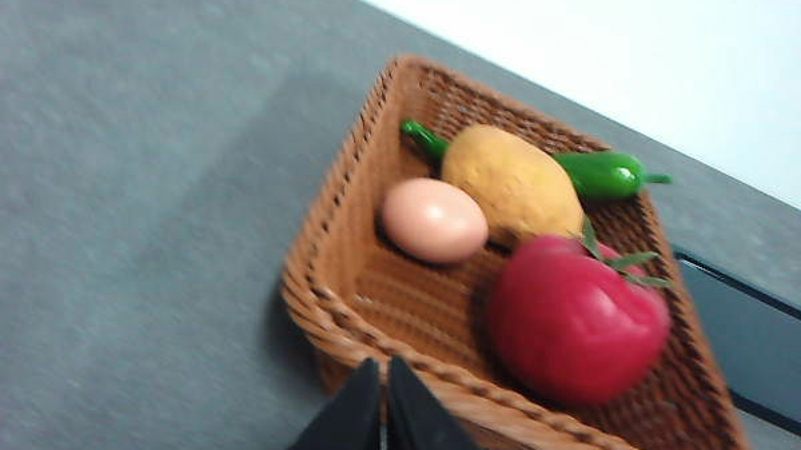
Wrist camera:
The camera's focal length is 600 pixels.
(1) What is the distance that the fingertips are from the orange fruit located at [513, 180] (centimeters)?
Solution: 23.7 cm.
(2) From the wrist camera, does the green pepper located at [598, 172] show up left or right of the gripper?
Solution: Right.
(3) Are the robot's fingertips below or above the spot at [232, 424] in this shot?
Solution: Above.
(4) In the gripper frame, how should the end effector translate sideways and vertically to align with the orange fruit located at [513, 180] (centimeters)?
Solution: 7.2 cm to the right and 2.3 cm down.
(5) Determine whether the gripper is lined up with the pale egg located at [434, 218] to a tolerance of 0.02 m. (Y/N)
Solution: N.
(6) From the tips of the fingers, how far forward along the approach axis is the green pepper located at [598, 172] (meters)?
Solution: 0.278 m.
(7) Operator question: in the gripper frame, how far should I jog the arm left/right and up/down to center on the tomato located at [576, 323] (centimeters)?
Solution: 7.7 cm to the right and 5.1 cm down.
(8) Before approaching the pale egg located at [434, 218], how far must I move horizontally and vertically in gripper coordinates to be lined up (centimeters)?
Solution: 2.5 cm to the right and 3.2 cm down.
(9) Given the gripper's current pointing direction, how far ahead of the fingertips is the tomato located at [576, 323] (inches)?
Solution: 4.4 in.
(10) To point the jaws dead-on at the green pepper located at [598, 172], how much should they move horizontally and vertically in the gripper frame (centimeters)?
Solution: 13.9 cm to the right and 3.3 cm down.
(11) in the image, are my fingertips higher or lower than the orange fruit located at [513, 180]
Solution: Lower.
